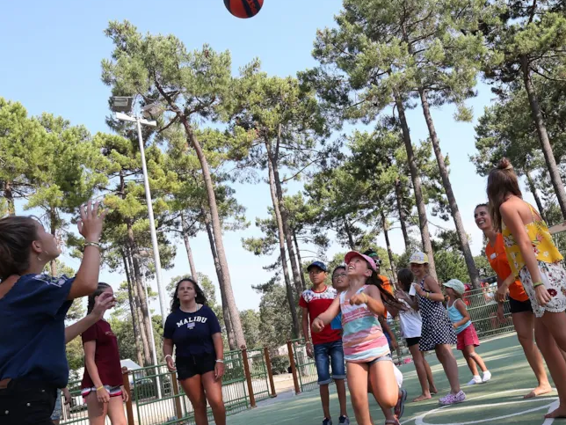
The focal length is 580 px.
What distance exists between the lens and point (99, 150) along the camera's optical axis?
33.5m

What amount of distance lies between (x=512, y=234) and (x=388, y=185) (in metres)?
33.7

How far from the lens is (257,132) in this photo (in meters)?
33.2

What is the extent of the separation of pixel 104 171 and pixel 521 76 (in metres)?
22.5

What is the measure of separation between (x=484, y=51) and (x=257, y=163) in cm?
1546

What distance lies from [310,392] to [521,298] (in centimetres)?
941

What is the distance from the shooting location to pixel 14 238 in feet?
8.54

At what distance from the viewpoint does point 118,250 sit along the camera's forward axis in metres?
44.4

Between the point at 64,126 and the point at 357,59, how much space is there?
19.8m

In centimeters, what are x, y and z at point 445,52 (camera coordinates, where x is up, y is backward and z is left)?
(628, -2242, -636)

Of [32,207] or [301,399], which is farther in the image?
[32,207]

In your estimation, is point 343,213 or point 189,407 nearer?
point 189,407

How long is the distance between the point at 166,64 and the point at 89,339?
70.6 feet

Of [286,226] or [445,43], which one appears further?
[286,226]

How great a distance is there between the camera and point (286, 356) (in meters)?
29.8

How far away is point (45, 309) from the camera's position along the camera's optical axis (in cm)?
245

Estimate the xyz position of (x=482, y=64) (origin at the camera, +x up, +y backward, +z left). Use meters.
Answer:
(6.12, -23.62, -8.29)

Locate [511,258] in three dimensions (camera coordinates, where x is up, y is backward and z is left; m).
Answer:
(-0.34, -4.25, -1.69)

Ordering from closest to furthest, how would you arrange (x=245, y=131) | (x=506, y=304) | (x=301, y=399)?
(x=301, y=399)
(x=506, y=304)
(x=245, y=131)

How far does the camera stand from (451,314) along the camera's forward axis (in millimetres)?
7808

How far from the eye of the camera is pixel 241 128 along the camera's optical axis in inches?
1298

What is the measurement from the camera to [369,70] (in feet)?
74.8

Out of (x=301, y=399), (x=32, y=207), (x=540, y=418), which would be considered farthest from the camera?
(x=32, y=207)
